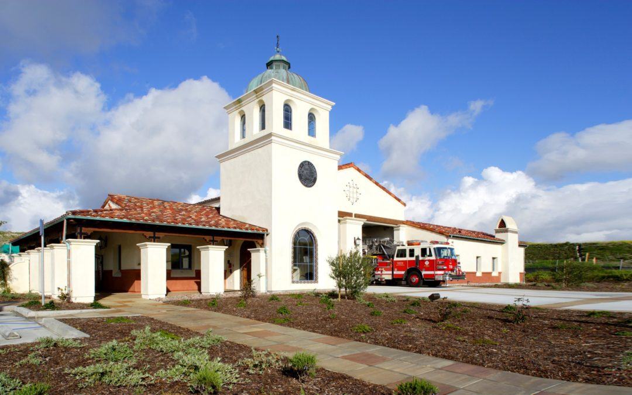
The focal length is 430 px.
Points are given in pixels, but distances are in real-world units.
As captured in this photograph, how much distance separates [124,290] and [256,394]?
756 inches

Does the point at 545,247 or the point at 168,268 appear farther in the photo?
the point at 545,247

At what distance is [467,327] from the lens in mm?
9977

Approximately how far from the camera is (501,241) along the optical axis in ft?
118

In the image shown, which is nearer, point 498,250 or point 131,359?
point 131,359

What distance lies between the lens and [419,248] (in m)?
26.6

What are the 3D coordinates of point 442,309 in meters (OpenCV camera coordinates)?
(3.60, 3.19, 12.34)

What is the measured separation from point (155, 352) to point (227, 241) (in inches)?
632

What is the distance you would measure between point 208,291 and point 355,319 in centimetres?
919

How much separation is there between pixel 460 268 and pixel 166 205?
18.7 meters

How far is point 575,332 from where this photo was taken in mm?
9430

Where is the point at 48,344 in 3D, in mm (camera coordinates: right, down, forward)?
(-4311, 2380, 7008)

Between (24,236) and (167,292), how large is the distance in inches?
359

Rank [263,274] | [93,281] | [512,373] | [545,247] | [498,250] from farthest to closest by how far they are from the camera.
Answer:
[545,247] → [498,250] → [263,274] → [93,281] → [512,373]

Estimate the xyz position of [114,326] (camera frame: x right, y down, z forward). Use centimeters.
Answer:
(-447, 285, 962)

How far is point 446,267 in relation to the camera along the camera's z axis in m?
25.9

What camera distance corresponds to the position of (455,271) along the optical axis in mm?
26062

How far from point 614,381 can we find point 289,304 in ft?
33.7

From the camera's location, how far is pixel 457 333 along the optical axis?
9.30 m

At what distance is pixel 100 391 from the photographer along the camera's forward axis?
16.7 ft

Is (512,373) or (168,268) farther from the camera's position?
(168,268)

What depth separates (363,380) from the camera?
5977 mm

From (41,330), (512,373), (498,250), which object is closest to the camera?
(512,373)
